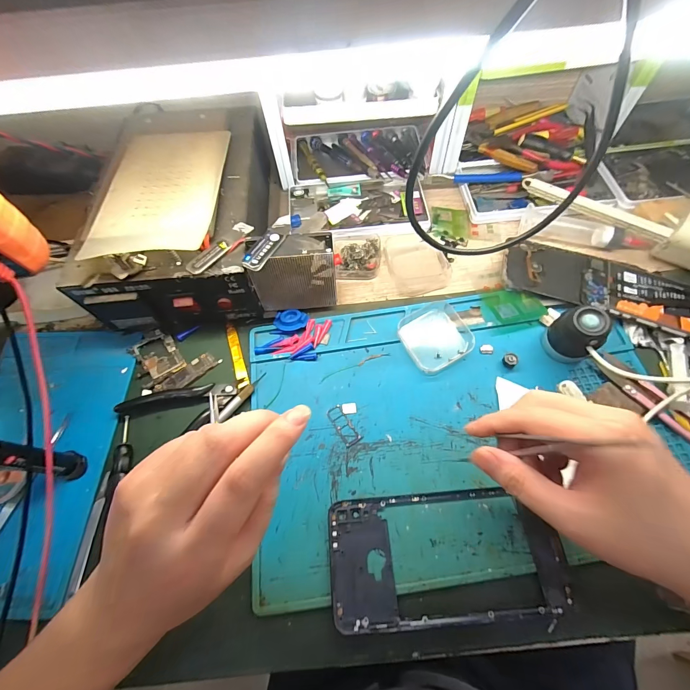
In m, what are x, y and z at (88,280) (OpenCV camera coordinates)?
(-0.220, -0.055, 0.281)

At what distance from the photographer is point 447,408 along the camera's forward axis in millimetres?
307

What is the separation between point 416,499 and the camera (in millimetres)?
269

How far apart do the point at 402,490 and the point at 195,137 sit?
1.324ft

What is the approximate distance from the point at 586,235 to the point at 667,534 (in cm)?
34.6

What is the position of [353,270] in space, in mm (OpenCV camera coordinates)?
(9, -87, 379)

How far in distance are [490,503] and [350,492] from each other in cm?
11.6

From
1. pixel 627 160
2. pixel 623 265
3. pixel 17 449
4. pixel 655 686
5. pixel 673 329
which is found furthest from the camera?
pixel 655 686

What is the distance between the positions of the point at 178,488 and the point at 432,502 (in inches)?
7.91

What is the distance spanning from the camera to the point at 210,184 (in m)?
0.307

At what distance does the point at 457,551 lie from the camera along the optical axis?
255mm

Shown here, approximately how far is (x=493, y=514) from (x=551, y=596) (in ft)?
0.199

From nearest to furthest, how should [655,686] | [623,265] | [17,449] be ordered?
1. [17,449]
2. [623,265]
3. [655,686]

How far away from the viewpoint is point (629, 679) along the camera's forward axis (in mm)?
392

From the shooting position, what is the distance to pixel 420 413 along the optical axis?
1.006 ft

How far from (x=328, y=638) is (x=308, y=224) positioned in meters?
0.414

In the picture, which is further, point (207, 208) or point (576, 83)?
point (576, 83)

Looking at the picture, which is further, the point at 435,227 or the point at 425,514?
the point at 435,227

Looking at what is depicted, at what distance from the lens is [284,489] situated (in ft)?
0.922

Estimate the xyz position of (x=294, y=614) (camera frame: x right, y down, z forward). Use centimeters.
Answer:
(-3.8, 20.1, 24.3)

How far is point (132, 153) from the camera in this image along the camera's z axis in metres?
0.329

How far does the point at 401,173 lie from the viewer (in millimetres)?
430

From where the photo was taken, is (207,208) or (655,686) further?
(655,686)
